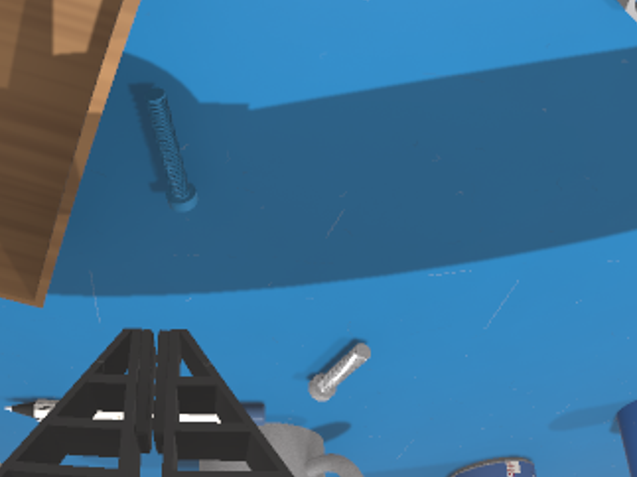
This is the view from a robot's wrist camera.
The 3D distance between point column 488, row 320 and the bolt at column 170, row 152 comes to 6 inches.
The vector from point column 582, row 373 to point column 423, row 387 has a length of 4 inches.
In camera coordinates, the bolt at column 170, row 152 has a depth of 7 inches.
The nearer to the camera, of point column 488, row 320 and point column 582, row 373, is point column 488, row 320.
The range from the camera to point column 423, row 387 is 13 inches.
